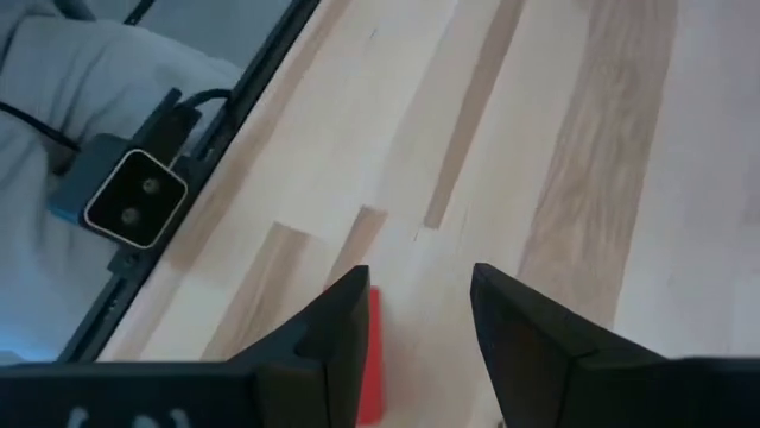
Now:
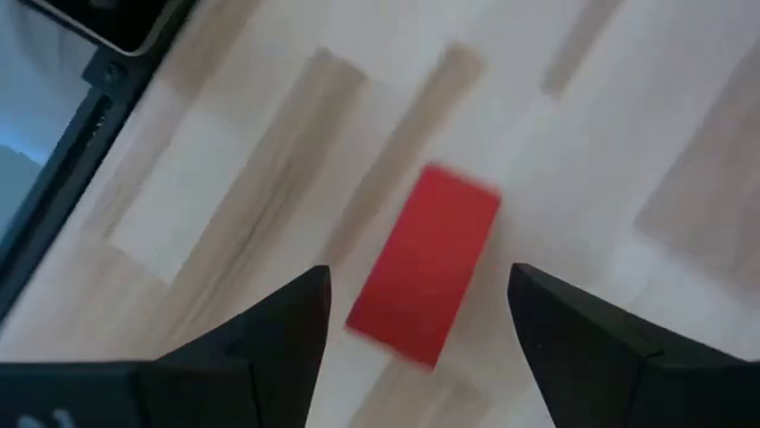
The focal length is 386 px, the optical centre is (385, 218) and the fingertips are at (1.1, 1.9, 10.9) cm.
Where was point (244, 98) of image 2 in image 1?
[223, 264]
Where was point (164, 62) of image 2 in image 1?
[167, 249]
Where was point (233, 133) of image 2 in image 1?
[216, 289]
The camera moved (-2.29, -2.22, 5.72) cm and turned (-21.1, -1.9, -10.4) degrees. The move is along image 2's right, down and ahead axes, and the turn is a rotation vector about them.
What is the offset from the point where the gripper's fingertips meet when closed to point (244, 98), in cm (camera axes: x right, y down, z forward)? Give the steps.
In image 1: (223, 264)
Lens distortion: small
With the camera's turn undone = (223, 264) rotated by (21.1, 1.9, 10.4) degrees = (239, 90)
Disparity in y = 90 − 98 = -8 px, too small to triangulate
Depth by eye ≈ 14.8 cm
Right of the camera = (x − centre x) × depth / focal length = (244 − 385) × 14.8 / 386 = -5.4 cm
Down from the camera = (y − centre y) × depth / focal length = (98 − 218) × 14.8 / 386 = -4.6 cm
From the fingertips = (right, down, depth) − fingertips = (-5.4, -4.6, 14.8) − (1.1, 1.9, 10.9) = (-6.5, -6.5, 3.9) cm
Between the fingers? no
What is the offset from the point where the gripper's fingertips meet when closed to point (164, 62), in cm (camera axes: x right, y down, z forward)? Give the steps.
In image 1: (167, 249)
Lens distortion: small
With the camera's turn undone = (167, 249) rotated by (21.1, 1.9, 10.4) degrees = (183, 64)
Disparity in x = 183 − 164 = 19 px
Pixels from centre = 183 − 385 = -202 px
Depth = (focal length × move right − pixels from centre × move ahead) / disparity = (386 × (-2.29) − (-202) × 5.72) / 19 = (-883.94 − (-1155.44)) / 19 = 271.5 / 19 = 14.3 cm
Right of the camera = (x − centre x) × depth / focal length = (164 − 385) × 14.3 / 386 = -8.2 cm
Down from the camera = (y − centre y) × depth / focal length = (62 − 218) × 14.3 / 386 = -5.8 cm
From the fingertips = (right, down, depth) − fingertips = (-8.2, -5.8, 14.3) − (1.1, 1.9, 10.9) = (-9.3, -7.7, 3.4) cm
Between the fingers? no
